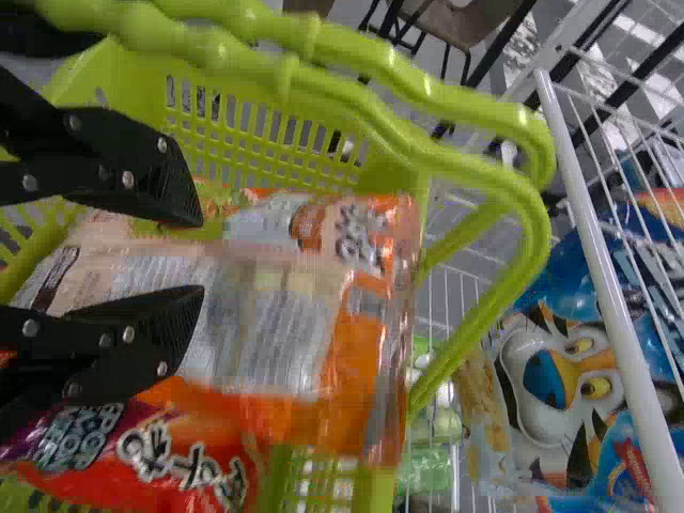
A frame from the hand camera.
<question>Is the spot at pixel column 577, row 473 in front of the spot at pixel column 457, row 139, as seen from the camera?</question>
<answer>yes</answer>
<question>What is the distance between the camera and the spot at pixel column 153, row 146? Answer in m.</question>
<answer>0.136 m</answer>
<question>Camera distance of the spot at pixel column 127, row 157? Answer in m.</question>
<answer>0.126 m</answer>
